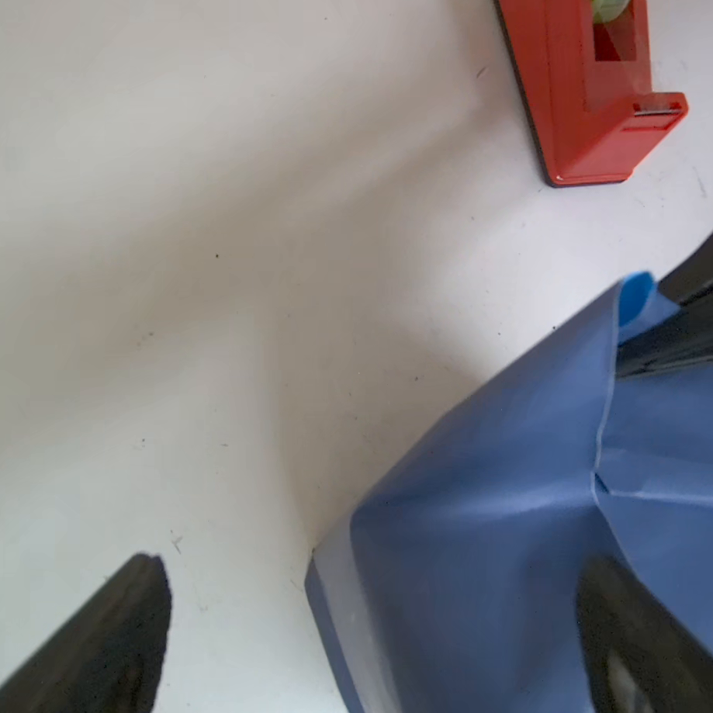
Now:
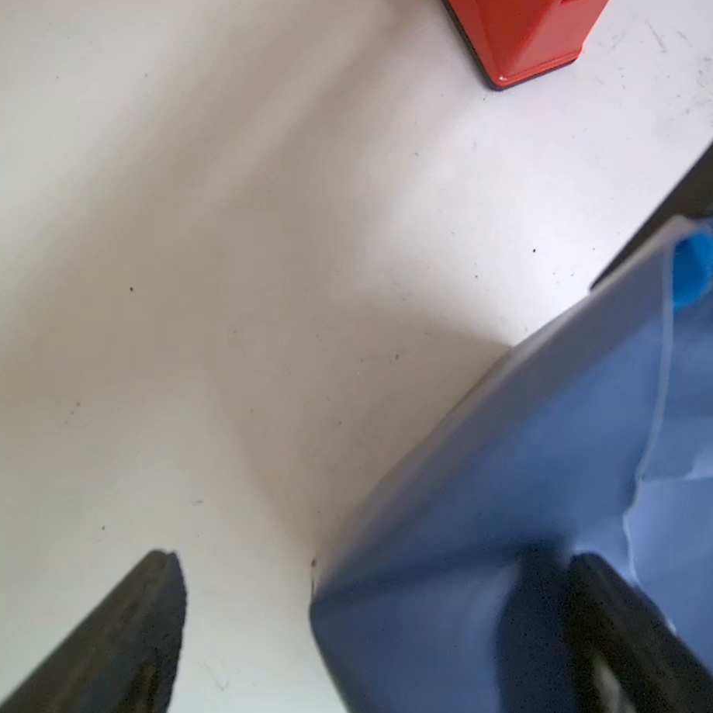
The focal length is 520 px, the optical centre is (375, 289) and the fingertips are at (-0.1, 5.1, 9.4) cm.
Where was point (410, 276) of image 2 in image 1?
[443, 316]
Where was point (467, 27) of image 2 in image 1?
[539, 130]
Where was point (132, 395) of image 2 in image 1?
[195, 341]
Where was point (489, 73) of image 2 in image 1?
[549, 171]
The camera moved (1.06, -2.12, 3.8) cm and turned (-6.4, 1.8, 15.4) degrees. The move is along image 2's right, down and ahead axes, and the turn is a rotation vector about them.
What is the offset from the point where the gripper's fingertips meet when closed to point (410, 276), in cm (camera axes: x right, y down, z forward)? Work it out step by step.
Match in image 1: (443, 316)
Lens distortion: small, but non-square pixels can throw off triangulation
Depth by eye ≈ 24.8 cm
Right of the camera = (x - centre x) * depth / focal length = (410 - 375) * 24.8 / 520 = 1.7 cm
Down from the camera = (y - centre y) * depth / focal length = (276 - 289) * 24.8 / 520 = -0.6 cm
From the fingertips = (right, down, depth) - fingertips = (1.7, -0.6, 24.8) - (-0.1, 5.1, 9.4) = (1.8, -5.7, 15.4) cm
Is that point where the fingertips would close? no
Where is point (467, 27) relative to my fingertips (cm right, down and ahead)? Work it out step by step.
Match in image 1: (539, 130)
Lens distortion: small
With the camera's turn undone = (539, 130) rotated by (6.4, -1.8, -15.4) degrees = (471, 28)
Parallax in x = 471 - 467 = 4 px, too small to triangulate
Depth by eye ≈ 28.0 cm
Right of the camera ≈ 5.0 cm
Down from the camera ≈ -13.2 cm
From the fingertips = (right, down, depth) - fingertips = (5.0, -13.2, 28.0) - (-0.1, 5.1, 9.4) = (5.1, -18.3, 18.6) cm
Is that point where the fingertips would close? no
